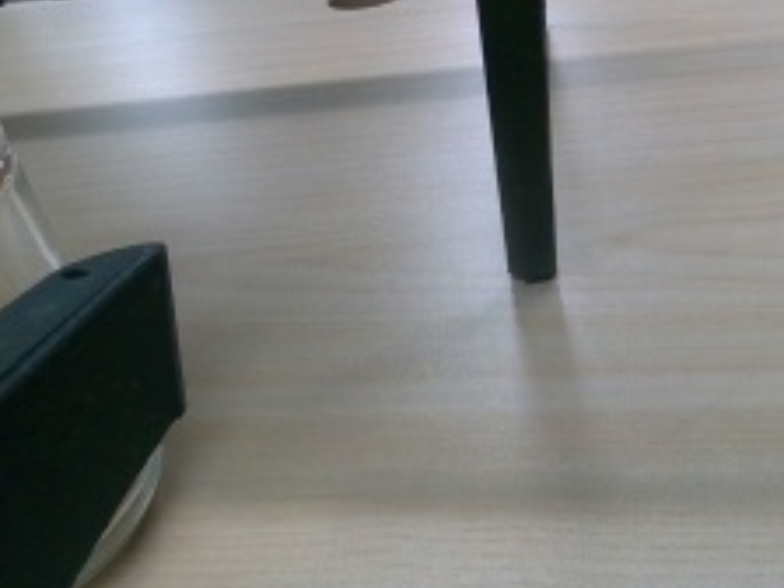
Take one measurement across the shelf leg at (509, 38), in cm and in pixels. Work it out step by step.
Real span: about 1.1 cm
Endpoints: (480, 42), (542, 35)
Apparent span = sqrt((542 - 480)^2 + (42 - 35)^2) = 62 px
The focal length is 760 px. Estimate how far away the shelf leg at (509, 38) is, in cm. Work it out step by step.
Depth = focal length * real span / apparent span = 760 * 1.1 / 62 = 13.5 cm
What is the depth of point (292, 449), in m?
0.148
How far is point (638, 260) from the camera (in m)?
0.182
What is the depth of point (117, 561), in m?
0.131
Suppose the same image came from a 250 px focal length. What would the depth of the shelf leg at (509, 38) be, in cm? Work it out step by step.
Depth = focal length * real span / apparent span = 250 * 1.1 / 62 = 4.4 cm
